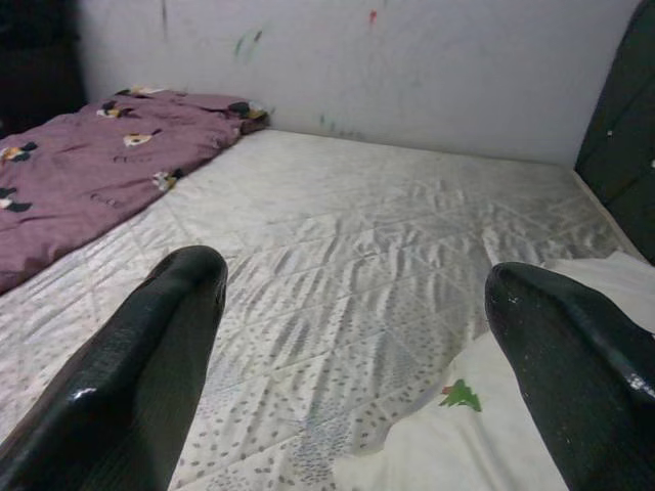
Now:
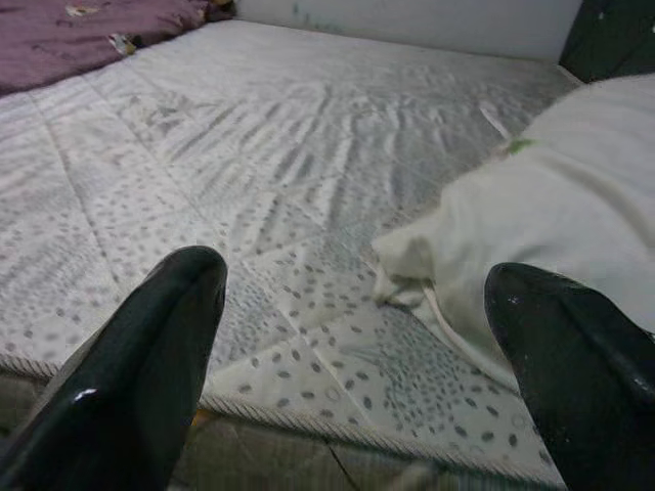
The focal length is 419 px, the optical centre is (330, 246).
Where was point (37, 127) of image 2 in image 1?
[84, 295]
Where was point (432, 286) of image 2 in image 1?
out of view
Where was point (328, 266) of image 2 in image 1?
[297, 477]
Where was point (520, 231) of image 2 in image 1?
out of view
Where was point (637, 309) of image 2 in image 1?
out of view
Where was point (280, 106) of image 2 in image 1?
[290, 255]
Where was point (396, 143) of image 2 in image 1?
[389, 301]
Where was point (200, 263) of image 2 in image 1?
on the gripper
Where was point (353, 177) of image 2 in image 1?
[340, 354]
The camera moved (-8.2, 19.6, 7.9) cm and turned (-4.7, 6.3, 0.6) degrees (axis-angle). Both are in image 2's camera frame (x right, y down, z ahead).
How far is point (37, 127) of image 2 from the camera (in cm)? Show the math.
Match in image 1: (84, 295)
Lens distortion: small
Corrected for the turn = (84, 295) rotated by (4.7, -6.3, -0.6) degrees = (20, 266)
Shift in y = 266 - 127 = 139 px
Pixels from centre = 266 - 246 = 20 px
Depth = (focal length * move down - pixels from centre * move ahead) / shift = (419 * 19.6 - 20 * 7.9) / 139 = (8212.4 - 158) / 139 = 8054.4 / 139 = 57.9 cm
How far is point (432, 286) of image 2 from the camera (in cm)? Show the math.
Match in image 1: out of view, so can't triangulate
Estimated depth ~ 33.1 cm
